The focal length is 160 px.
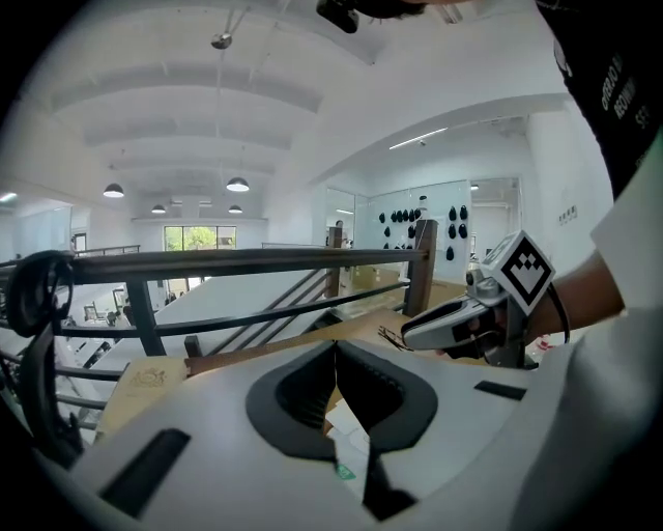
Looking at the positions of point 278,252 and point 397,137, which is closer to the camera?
point 278,252

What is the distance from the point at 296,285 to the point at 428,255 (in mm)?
1632

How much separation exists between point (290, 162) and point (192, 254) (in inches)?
160.02

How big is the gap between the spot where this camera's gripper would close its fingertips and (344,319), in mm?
2070

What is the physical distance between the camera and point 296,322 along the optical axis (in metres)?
2.109

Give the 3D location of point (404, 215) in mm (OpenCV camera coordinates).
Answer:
(1594, -1110, 3276)

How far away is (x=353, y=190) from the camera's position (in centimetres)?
378.5

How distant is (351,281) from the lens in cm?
419.8

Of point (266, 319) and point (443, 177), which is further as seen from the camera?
point (443, 177)

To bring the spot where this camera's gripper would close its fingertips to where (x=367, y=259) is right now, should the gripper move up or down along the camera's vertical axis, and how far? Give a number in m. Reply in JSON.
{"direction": "up", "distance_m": 0.075}

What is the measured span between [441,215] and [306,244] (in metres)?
2.839

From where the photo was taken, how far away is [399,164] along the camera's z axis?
3187 mm

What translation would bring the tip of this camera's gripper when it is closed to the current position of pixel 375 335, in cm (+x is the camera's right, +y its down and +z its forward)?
(13.8, 19.5, 40.1)

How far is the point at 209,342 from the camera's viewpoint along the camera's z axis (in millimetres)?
1541

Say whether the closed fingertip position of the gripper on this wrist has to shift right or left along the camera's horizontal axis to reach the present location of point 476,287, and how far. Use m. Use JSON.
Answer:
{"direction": "right", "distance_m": 0.172}

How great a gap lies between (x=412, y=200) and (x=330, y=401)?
146.57 inches

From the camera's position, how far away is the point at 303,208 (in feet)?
11.177

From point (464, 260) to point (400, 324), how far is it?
2726mm

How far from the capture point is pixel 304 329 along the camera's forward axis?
215.8 centimetres

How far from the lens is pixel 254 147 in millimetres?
3236

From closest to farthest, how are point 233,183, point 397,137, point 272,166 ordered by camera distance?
point 397,137 → point 233,183 → point 272,166

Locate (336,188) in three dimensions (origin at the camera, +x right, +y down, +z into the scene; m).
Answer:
(0.057, -1.801, 3.488)

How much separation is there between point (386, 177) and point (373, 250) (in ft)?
12.011

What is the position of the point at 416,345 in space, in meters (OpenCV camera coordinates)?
(0.097, 0.095, 0.158)

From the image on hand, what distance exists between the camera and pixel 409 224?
319.9 centimetres

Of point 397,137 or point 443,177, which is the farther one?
point 443,177

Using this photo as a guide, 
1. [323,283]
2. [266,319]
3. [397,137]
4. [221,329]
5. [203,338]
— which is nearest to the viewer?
[221,329]
